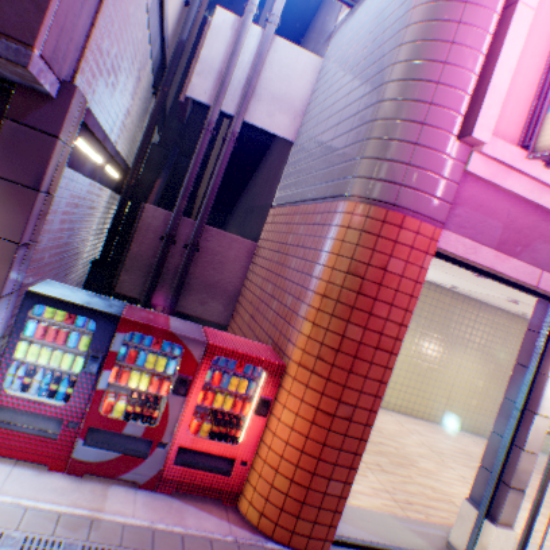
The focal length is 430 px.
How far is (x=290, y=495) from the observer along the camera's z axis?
222 inches

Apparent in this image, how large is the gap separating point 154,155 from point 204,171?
1912 millimetres

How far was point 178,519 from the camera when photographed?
5416mm

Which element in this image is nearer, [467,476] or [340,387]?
[340,387]

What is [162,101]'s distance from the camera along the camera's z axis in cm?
1070

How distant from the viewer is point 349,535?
6264mm

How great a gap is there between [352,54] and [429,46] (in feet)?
8.68

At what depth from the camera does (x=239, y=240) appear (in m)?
10.0

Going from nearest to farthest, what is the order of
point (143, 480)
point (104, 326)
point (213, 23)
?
point (104, 326) < point (143, 480) < point (213, 23)

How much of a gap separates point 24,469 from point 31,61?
15.0 feet

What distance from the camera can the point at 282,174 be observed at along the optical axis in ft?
33.0

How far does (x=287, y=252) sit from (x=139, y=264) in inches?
148

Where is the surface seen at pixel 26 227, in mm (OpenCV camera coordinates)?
(-2596, -513, 4462)

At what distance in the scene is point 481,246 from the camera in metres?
5.82

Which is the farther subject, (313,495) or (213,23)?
(213,23)

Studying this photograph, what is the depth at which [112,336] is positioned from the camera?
5.36m

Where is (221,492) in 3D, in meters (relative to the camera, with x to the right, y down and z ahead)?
(-0.72, 2.91, 5.98)

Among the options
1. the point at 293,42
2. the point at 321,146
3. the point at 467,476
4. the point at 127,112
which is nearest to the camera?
the point at 321,146

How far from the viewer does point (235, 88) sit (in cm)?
955

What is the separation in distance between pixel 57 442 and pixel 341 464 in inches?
139

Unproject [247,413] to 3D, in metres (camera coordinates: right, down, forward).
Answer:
(-0.38, 1.88, 6.06)

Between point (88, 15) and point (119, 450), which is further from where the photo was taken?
point (119, 450)

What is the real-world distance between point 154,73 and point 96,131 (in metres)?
4.80
